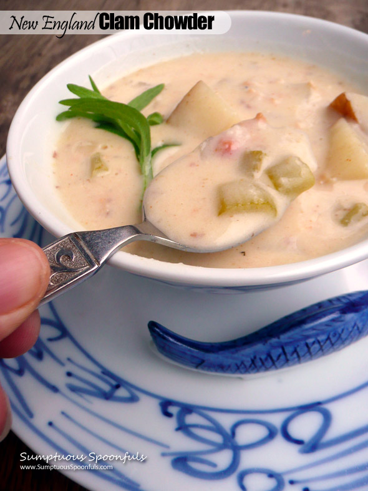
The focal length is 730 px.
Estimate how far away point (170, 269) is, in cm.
19.5
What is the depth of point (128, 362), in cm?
21.6
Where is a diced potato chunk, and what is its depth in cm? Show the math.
Position in the image: (203, 112)
Endpoints: (175, 108), (239, 118)
Apparent size = sqrt((239 - 175)**2 + (118 - 108)**2) = 65 px
Physical size ~ 2.3 cm
Depth = focal length * physical size / apparent size = 730 * 2.3 / 65 = 25.8 cm
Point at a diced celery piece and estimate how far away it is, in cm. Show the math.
Position in the image: (244, 198)
Endpoints: (218, 194), (274, 202)
Apparent size = sqrt((274 - 218)**2 + (202 - 194)**2) = 57 px
Physical size ~ 1.7 cm
Depth = focal length * physical size / apparent size = 730 * 1.7 / 57 = 21.8 cm
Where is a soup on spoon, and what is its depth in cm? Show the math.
Position in the image: (231, 186)
Endpoints: (152, 223), (309, 146)
Apparent size = sqrt((309 - 152)**2 + (223 - 146)**2) = 175 px
Physical size ~ 5.3 cm
Depth = focal length * physical size / apparent size = 730 * 5.3 / 175 = 22.1 cm
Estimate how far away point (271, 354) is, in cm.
20.8
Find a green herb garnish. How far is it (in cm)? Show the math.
Position in the image: (118, 120)
Endpoints: (67, 86), (164, 147)
Apparent size = sqrt((164 - 67)**2 + (147 - 86)**2) = 115 px
Physical size ~ 4.1 cm
Depth = focal length * physical size / apparent size = 730 * 4.1 / 115 = 26.0 cm
